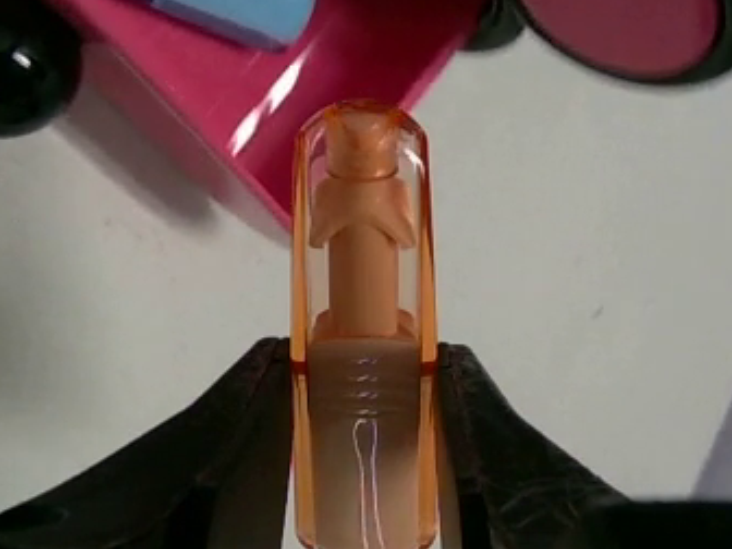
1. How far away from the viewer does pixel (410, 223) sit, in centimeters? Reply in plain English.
Pixel (410, 223) sits about 13.9 cm away.
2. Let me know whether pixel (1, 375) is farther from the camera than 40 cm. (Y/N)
N
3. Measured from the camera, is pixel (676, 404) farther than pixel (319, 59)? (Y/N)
Y
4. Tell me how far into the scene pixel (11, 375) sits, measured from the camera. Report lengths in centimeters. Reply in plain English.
Its depth is about 21.4 cm.
